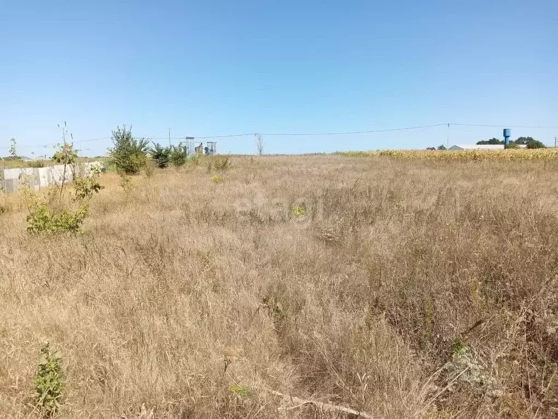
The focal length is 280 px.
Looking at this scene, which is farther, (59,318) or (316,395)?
(59,318)

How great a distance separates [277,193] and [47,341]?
6.12m

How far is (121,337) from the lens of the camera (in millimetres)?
2068

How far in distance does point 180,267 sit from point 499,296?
3082mm

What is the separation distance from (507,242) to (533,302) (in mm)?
1137

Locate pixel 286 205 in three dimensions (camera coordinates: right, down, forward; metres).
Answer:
(0.16, -0.08, 6.14)

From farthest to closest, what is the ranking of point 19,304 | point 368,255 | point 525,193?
point 525,193 > point 368,255 > point 19,304

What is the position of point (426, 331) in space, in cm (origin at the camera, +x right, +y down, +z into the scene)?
(108, 89, 204)

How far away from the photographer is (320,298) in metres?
2.57

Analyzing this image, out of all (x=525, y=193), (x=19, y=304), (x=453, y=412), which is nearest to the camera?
(x=453, y=412)

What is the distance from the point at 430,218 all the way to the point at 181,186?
7.37m

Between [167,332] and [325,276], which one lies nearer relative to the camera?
[167,332]

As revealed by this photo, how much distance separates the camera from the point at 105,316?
2.30 meters

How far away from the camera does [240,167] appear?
49.4 feet

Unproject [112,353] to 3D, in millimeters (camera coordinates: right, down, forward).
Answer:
(-1131, 977, 1898)

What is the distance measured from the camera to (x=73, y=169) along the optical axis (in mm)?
4914

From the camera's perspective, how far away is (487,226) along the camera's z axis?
3.95m

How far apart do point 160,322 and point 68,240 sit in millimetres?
2817

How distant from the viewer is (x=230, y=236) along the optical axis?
4.06 m

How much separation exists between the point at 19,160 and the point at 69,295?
448 centimetres

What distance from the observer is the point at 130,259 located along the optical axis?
3.29 meters

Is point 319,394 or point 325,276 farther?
point 325,276

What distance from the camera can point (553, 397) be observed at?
5.21 feet
